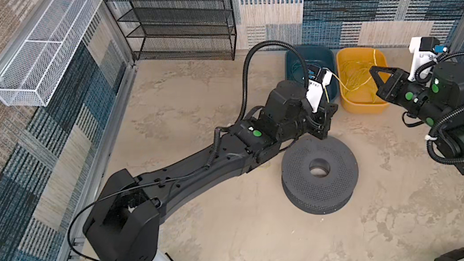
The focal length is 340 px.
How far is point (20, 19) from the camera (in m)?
0.753
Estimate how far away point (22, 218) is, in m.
0.736
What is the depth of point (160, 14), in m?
1.139
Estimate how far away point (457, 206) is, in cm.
88.0
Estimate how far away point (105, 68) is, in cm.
111.2
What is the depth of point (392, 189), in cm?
91.1
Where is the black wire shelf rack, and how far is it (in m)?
(162, 9), 1.122 m
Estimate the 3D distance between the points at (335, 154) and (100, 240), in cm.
59.4
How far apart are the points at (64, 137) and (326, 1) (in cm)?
87.0
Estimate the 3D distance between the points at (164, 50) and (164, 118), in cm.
30.3
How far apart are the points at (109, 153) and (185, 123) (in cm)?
23.3
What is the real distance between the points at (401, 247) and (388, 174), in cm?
19.0
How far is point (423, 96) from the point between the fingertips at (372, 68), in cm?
14.5
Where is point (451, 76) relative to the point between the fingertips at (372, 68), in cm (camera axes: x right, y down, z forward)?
7.3, 2.4, -19.9
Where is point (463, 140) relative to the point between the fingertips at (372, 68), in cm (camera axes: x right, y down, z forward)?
8.3, 12.3, -21.8
